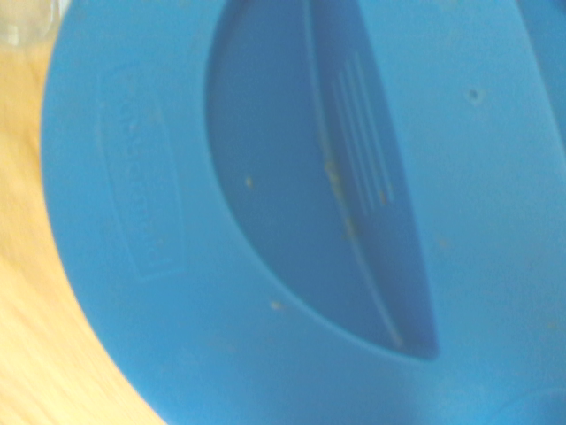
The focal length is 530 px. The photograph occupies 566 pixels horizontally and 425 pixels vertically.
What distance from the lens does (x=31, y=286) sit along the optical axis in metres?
0.400

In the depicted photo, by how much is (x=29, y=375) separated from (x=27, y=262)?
0.291 feet

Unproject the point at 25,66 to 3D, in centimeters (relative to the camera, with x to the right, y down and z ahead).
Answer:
(-17.7, -9.6, 37.1)

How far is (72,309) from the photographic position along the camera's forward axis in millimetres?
413

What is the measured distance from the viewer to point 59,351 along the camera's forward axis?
414mm

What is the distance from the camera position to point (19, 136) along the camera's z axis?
1.240 ft

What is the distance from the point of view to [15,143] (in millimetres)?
378

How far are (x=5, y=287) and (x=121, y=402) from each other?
0.426 ft

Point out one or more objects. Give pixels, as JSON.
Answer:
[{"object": "lid", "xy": [292, 213]}]

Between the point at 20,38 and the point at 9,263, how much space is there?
0.158m

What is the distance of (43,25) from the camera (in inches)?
14.59

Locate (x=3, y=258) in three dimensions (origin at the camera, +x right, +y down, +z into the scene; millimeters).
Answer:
(-203, 37, 391)

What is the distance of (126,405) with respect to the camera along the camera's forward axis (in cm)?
43.9

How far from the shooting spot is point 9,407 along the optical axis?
1.345ft
